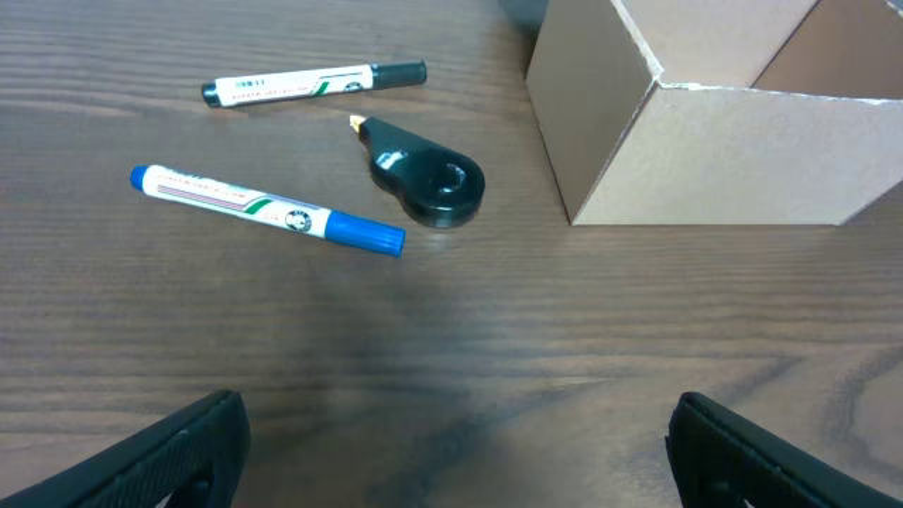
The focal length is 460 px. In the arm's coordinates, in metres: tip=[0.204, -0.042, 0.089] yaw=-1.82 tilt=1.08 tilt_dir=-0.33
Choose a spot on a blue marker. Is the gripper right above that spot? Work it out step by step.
Blue marker: pixel (174, 185)
Spot straight below the gripper: (410, 492)
Error right in the image: about -0.126 m
Error up in the image: about 0.130 m
Image right, in the arm's axes = (cos(yaw), sin(yaw)) = (cos(-1.82), sin(-1.82)) = (-0.247, -0.969)
Image up, in the arm's axes = (-sin(yaw), cos(yaw)) = (0.969, -0.247)
Move = error right * image right + error up * image up = -0.126 * (-0.247, -0.969) + 0.130 * (0.969, -0.247) = (0.157, 0.090) m
Target = tip + move = (0.204, -0.042) + (0.157, 0.090) = (0.361, 0.048) m
Distance to move = sqrt(0.157^2 + 0.090^2) = 0.181 m
Lined up (within 0.02 m)? 0.181 >= 0.02, so no
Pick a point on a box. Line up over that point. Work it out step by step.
Box: pixel (720, 105)
Spot straight below the gripper: (410, 492)
Error right in the image: about 0.117 m
Error up in the image: about 0.138 m
Image right, in the arm's axes = (cos(yaw), sin(yaw)) = (cos(-1.82), sin(-1.82)) = (-0.247, -0.969)
Image up, in the arm's axes = (-sin(yaw), cos(yaw)) = (0.969, -0.247)
Move = error right * image right + error up * image up = 0.117 * (-0.247, -0.969) + 0.138 * (0.969, -0.247) = (0.105, -0.147) m
Target = tip + move = (0.204, -0.042) + (0.105, -0.147) = (0.309, -0.189) m
Distance to move = sqrt(0.105^2 + (-0.147)^2) = 0.181 m
Lined up to begin with (within 0.02 m)? 0.181 >= 0.02, so no
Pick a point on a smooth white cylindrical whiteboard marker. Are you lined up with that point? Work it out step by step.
Smooth white cylindrical whiteboard marker: pixel (230, 92)
Spot straight below the gripper: (410, 492)
Error right in the image: about -0.119 m
Error up in the image: about 0.206 m
Image right, in the arm's axes = (cos(yaw), sin(yaw)) = (cos(-1.82), sin(-1.82)) = (-0.247, -0.969)
Image up, in the arm's axes = (-sin(yaw), cos(yaw)) = (0.969, -0.247)
Move = error right * image right + error up * image up = -0.119 * (-0.247, -0.969) + 0.206 * (0.969, -0.247) = (0.229, 0.064) m
Target = tip + move = (0.204, -0.042) + (0.229, 0.064) = (0.433, 0.022) m
Distance to move = sqrt(0.229^2 + 0.064^2) = 0.238 m
Lined up (within 0.02 m)? 0.238 >= 0.02, so no
